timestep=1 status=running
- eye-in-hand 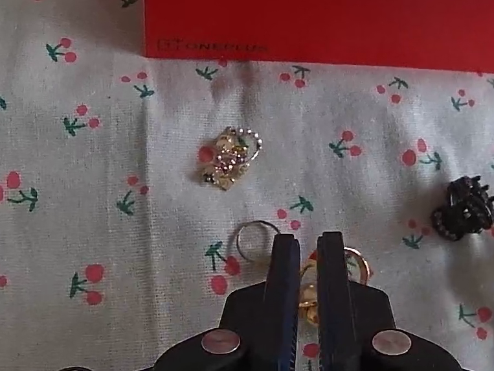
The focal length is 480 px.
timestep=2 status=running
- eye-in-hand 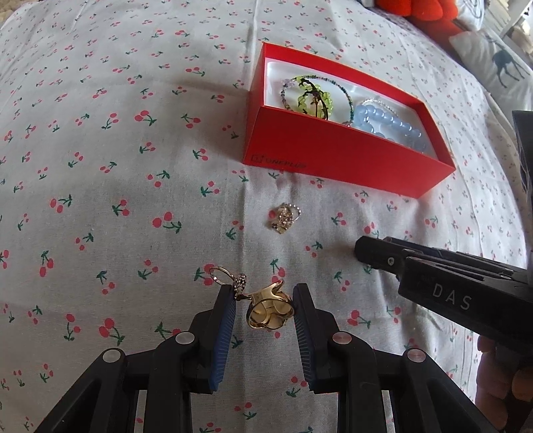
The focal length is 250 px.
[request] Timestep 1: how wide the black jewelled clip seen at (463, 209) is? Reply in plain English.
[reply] I'd put it at 0.026 m.
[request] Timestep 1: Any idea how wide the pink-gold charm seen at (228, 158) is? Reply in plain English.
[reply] 0.016 m, roughly.
